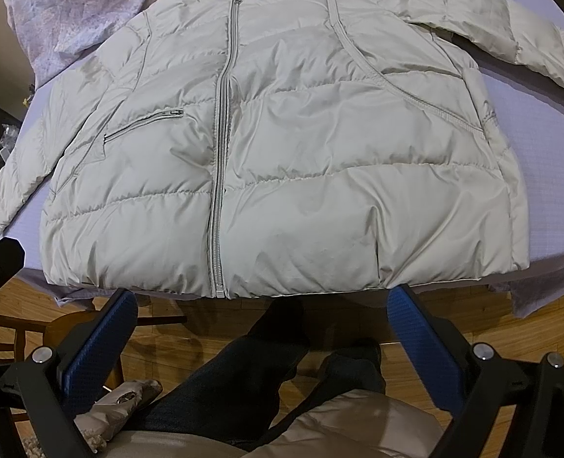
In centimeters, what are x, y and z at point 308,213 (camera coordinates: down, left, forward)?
(-1.1, -1.9, 21.7)

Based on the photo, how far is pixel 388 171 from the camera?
0.694 ft

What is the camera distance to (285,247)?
0.216 m

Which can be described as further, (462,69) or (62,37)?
(62,37)

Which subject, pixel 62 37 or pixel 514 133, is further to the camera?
pixel 62 37

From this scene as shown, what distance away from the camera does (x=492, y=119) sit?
0.212m

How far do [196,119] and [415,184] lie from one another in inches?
8.17

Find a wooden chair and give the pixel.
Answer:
(68, 325)

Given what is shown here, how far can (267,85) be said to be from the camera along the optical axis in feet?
0.911

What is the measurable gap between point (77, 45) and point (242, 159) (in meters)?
0.479

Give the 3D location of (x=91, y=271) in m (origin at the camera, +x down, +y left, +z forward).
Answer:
(0.046, 0.190, 0.259)

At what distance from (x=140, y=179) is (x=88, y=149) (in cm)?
15.4

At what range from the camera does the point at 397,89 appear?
234 mm

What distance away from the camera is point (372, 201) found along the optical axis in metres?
0.208

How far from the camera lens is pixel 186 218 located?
239mm

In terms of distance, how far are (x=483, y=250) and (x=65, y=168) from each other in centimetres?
48.1

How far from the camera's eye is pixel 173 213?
243 mm

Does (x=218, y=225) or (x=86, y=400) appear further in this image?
(x=218, y=225)
